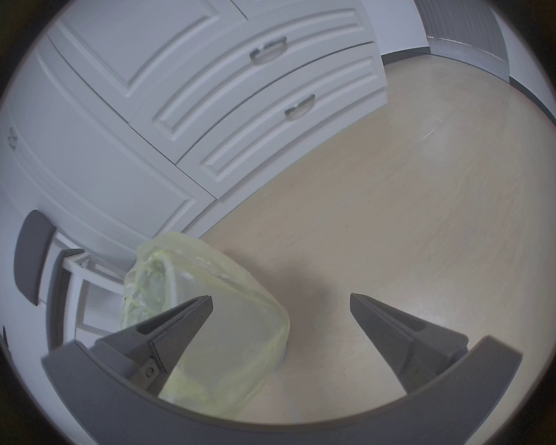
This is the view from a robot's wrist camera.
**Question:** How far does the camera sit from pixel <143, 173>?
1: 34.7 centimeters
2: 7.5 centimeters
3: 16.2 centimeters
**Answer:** 1

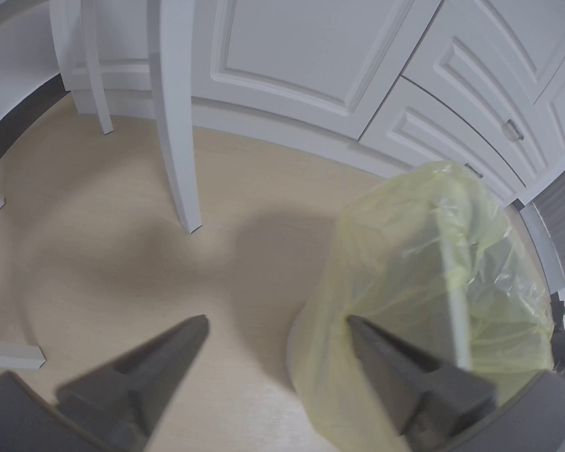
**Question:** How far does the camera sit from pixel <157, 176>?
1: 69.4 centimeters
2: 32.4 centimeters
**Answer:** 2

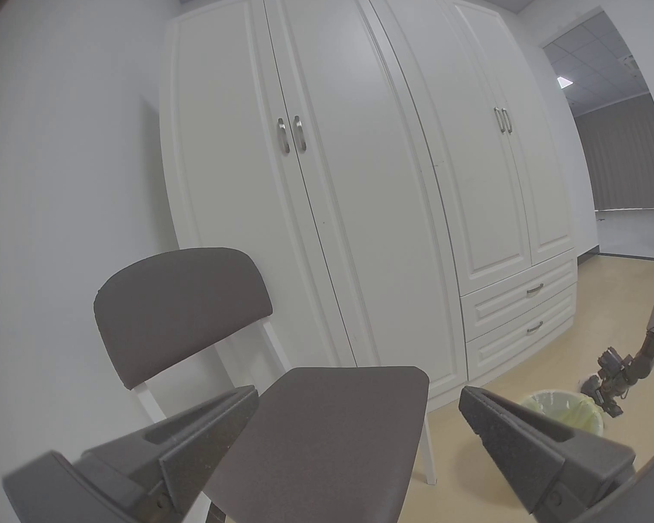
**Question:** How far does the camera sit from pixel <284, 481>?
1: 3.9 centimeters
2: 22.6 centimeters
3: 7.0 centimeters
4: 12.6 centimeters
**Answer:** 2

